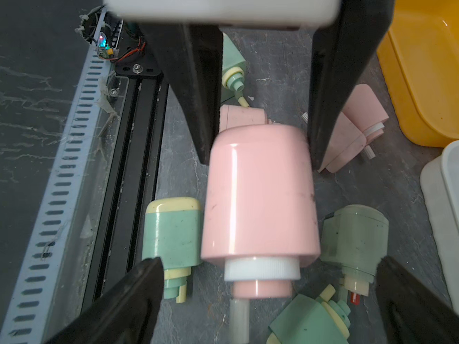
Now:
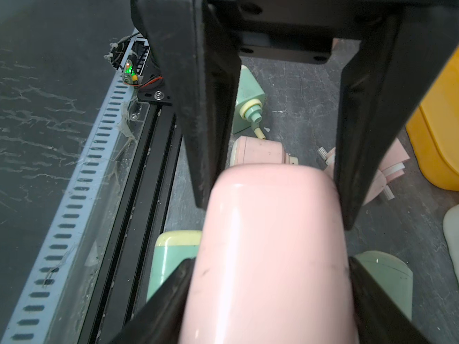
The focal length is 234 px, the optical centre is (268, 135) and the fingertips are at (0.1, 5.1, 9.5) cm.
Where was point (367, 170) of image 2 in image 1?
[328, 124]
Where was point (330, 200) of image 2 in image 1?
[301, 148]
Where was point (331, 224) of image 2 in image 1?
[301, 165]
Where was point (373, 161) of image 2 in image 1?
[332, 116]
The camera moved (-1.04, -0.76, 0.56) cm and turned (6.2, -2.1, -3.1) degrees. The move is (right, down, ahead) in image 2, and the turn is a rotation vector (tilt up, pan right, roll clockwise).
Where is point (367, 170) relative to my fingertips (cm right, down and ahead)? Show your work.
Match in image 1: (328, 124)
Lens distortion: small
With the camera's turn undone = (328, 124) rotated by (-6.2, 2.1, 3.1) degrees = (337, 153)
Parallax in x = 337 − 367 = -30 px
Pixels from centre = 337 − 268 = 69 px
Depth = (focal length × move right − pixels from centre × move ahead) ÷ parallax = (234 × (-1.04) − 69 × 0.56) ÷ (-30) = (-243.36 − 38.64) ÷ (-30) = -282 ÷ (-30) = 9.4 cm
Right of the camera = (x − centre x) × depth ÷ focal length = (367 − 268) × 9.4 ÷ 234 = 4.0 cm
Down from the camera = (y − centre y) × depth ÷ focal length = (170 − 135) × 9.4 ÷ 234 = 1.4 cm
Offset = (right, down, depth) − fingertips = (4.0, 1.4, 9.4) − (0.1, 5.1, 9.5) = (3.9, -3.7, -0.1) cm
Would closing now pinch that exact spot? no
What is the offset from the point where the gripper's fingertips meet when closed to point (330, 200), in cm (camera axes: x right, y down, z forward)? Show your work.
Match in image 1: (301, 148)
Lens distortion: small
With the camera's turn undone = (301, 148) rotated by (-6.2, 2.1, 3.1) degrees = (309, 176)
Parallax in y = 176 − 200 = -24 px
Pixels from centre = 176 − 135 = 41 px
Depth = (focal length × move down − pixels from centre × move ahead) ÷ parallax = (234 × (-0.76) − 41 × 0.56) ÷ (-24) = (-177.84 − 22.96) ÷ (-24) = -200.8 ÷ (-24) = 8.4 cm
Right of the camera = (x − centre x) × depth ÷ focal length = (330 − 268) × 8.4 ÷ 234 = 2.2 cm
Down from the camera = (y − centre y) × depth ÷ focal length = (200 − 135) × 8.4 ÷ 234 = 2.3 cm
Offset = (right, down, depth) − fingertips = (2.2, 2.3, 8.4) − (0.1, 5.1, 9.5) = (2.1, -2.8, -1.1) cm
Would closing now pinch that exact spot? no
